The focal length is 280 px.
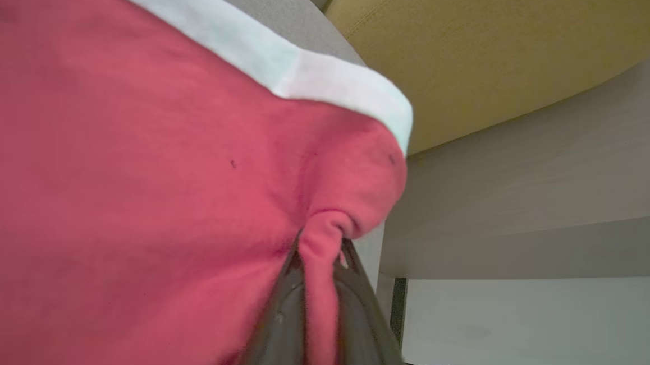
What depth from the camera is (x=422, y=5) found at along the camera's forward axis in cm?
34.9

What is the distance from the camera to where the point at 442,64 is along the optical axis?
394 mm

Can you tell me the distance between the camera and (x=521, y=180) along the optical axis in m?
0.43

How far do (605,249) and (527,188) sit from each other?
13.9cm

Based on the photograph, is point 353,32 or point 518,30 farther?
point 353,32

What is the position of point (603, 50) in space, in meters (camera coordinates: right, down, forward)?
(0.341, -0.163, 0.344)

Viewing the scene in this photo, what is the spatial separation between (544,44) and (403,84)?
17.1cm

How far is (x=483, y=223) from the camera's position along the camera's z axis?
0.44m

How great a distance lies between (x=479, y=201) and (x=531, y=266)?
6.96 inches

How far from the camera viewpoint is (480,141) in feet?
1.63

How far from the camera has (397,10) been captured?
0.37 metres

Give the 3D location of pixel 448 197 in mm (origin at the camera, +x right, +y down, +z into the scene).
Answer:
(221, 27, 500)

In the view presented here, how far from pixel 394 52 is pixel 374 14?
0.05 meters

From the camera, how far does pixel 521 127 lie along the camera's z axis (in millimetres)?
458

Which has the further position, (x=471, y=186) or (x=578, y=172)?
(x=471, y=186)

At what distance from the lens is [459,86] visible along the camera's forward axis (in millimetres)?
415

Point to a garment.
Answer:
(127, 184)
